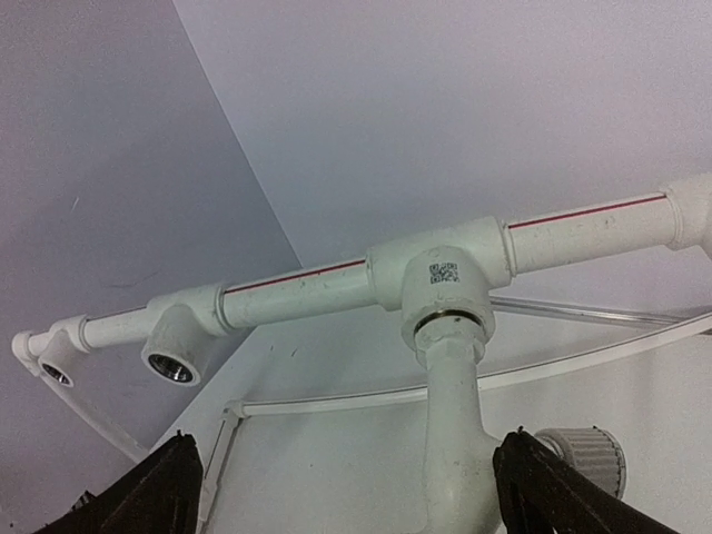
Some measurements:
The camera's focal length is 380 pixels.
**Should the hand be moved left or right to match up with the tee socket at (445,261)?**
Right.

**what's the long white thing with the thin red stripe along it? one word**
Pipe

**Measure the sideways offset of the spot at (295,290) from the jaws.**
2.9 centimeters left.

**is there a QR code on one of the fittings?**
Yes, there is.

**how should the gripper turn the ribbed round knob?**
Close the fingers evenly around its ribbed rim and twist gently without pulling on the pipework.

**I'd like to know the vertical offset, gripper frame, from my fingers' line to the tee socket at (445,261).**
Offset is 2.1 centimeters up.

